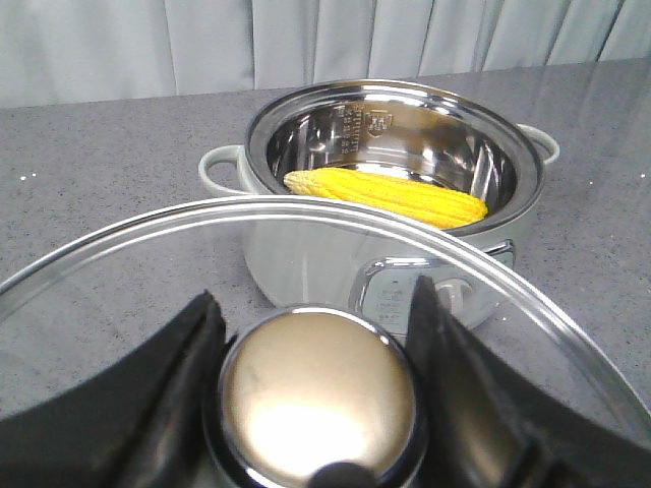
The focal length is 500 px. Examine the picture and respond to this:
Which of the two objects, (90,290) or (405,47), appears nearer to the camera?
(90,290)

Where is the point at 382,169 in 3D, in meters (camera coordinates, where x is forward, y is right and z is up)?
(0.508, 0.058, 0.053)

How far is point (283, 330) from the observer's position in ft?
0.339

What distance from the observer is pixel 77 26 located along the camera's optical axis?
64.1 centimetres

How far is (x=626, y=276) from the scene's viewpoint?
1.605ft

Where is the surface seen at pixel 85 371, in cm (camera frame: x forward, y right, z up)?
(37.0, -17.7, -11.0)

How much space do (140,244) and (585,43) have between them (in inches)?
38.77

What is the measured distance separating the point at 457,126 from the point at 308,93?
5.55 inches

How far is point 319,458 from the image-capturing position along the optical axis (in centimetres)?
8.4

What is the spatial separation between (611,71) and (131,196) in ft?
2.824

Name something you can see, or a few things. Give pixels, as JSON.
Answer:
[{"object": "glass lid", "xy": [122, 295]}]

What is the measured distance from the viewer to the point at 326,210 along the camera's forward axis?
19.5cm

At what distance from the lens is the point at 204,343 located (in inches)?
3.97

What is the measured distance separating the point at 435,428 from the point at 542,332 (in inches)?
3.48

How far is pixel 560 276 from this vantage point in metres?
0.484

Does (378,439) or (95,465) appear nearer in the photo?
(95,465)

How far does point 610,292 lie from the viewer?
1.543 ft

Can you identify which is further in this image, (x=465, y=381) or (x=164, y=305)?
(x=164, y=305)
